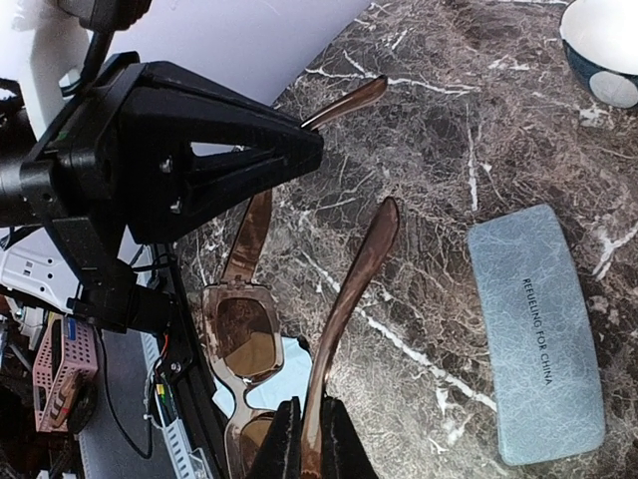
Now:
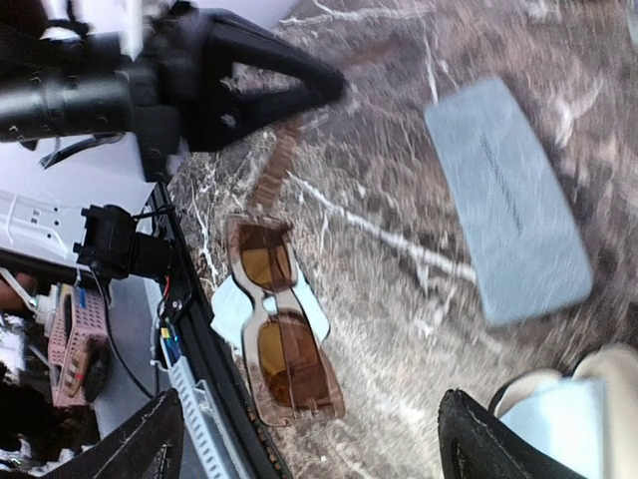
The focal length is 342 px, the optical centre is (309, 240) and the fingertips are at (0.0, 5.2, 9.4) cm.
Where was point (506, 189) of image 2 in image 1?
[542, 334]
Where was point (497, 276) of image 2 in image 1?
[519, 423]
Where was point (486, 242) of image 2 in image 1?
[515, 388]
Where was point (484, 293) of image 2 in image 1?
[504, 436]
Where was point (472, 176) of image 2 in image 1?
[510, 316]
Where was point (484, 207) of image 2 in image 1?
[518, 352]
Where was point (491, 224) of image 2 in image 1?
[523, 370]
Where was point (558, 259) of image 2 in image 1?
[580, 413]
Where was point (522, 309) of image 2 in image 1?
[537, 455]
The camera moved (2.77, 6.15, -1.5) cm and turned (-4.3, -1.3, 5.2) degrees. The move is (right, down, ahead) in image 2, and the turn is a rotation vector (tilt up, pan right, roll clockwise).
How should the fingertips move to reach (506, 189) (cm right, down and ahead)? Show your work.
Match in image 1: (542, 334)
Lens distortion: too large to triangulate
Estimated depth ≈ 17.8 cm
Right of the camera ≈ 11.7 cm
Down from the camera ≈ -3.0 cm
From the fingertips = (right, down, depth) - fingertips = (11.7, -3.0, 17.8) - (0.0, 5.2, 9.4) = (11.7, -8.2, 8.4) cm
Between the fingers? no
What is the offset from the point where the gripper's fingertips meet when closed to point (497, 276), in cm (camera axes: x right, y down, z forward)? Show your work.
Match in image 1: (519, 423)
Lens distortion: too large to triangulate
Estimated depth ≈ 17.0 cm
Right of the camera ≈ 10.5 cm
Down from the camera ≈ 2.0 cm
From the fingertips = (right, down, depth) - fingertips = (10.5, 2.0, 17.0) - (0.0, 5.2, 9.4) = (10.5, -3.2, 7.6) cm
Between the fingers? no
